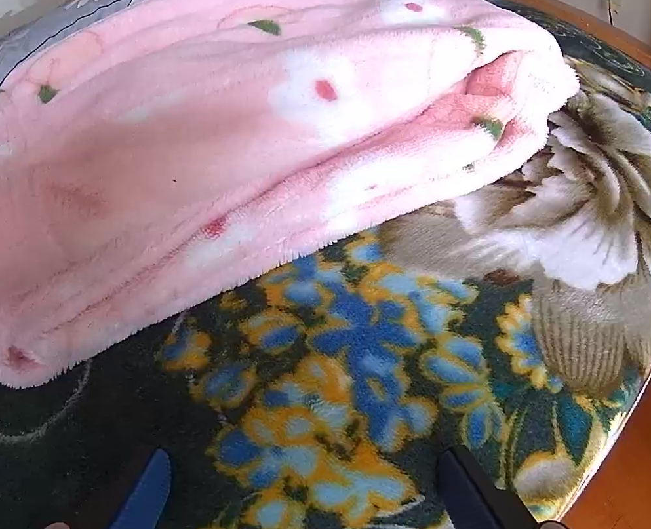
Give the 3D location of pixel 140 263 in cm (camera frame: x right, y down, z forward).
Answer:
(-5.9, -0.2, 12.0)

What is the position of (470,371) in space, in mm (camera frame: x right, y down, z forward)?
(49, 34, 125)

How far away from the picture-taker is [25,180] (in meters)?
0.09

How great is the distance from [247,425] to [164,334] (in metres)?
0.05

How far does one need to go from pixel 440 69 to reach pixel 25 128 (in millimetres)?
158

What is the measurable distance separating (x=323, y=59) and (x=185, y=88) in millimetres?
45

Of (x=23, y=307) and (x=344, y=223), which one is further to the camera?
(x=344, y=223)

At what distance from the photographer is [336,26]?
0.16 m

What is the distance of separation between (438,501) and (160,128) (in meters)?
0.13

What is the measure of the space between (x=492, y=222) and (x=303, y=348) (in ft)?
0.32

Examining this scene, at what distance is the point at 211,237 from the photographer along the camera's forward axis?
0.13 meters

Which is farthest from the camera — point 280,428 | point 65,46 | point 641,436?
point 641,436

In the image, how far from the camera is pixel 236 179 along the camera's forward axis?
0.370 feet

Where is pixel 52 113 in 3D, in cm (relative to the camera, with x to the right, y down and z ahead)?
(-9.3, -5.9, 11.1)

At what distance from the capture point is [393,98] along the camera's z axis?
134 mm

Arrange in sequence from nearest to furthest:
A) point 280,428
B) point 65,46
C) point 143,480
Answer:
point 143,480 < point 280,428 < point 65,46

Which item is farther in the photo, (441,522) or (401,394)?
(401,394)

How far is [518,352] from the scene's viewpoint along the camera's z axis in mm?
129

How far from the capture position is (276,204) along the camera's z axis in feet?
0.44

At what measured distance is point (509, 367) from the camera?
12.5 cm

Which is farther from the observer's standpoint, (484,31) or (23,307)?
(484,31)

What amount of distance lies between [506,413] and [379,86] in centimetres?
11.7

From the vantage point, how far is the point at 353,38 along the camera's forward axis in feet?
0.42
